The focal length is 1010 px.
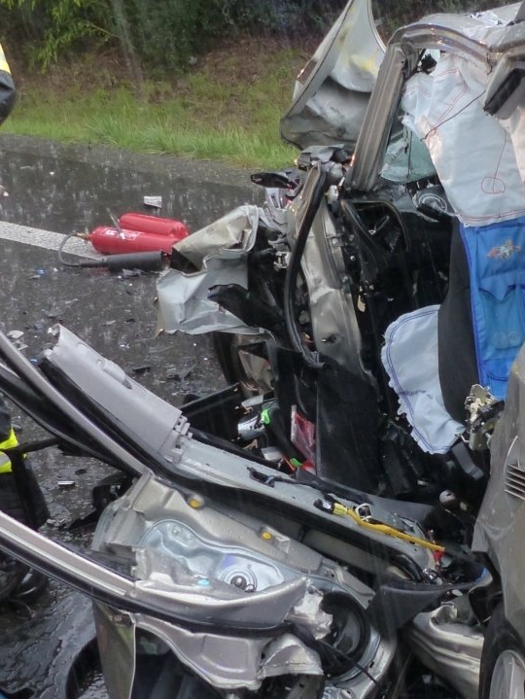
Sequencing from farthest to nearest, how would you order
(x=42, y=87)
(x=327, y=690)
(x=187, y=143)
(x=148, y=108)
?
(x=42, y=87)
(x=148, y=108)
(x=187, y=143)
(x=327, y=690)

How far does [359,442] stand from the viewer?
3084 millimetres

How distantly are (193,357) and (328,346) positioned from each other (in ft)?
5.91

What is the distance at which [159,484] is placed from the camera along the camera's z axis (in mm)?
2418

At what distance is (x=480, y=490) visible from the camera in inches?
110

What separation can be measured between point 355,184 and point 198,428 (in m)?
0.98

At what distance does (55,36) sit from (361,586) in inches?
530

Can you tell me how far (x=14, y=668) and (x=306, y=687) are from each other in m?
1.11

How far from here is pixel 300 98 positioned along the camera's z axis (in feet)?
12.3

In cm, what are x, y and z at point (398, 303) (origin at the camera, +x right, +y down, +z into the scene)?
(43, -15, 319)

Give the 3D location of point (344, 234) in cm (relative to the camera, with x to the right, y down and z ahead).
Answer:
(26, -36, 318)

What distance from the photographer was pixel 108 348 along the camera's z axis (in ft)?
16.9

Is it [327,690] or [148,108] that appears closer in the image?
[327,690]

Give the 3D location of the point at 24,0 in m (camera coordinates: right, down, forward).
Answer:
(-3.37, -4.97, 14.79)

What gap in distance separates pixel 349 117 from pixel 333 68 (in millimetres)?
197

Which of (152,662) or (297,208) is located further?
(297,208)

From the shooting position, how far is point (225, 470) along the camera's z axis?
2546mm

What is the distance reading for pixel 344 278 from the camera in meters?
3.18

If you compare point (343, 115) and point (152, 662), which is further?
point (343, 115)

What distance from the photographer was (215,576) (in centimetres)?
223

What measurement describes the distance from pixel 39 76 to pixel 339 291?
41.3 ft

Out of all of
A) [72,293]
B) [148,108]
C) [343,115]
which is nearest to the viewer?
[343,115]

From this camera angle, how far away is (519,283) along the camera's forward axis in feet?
8.98
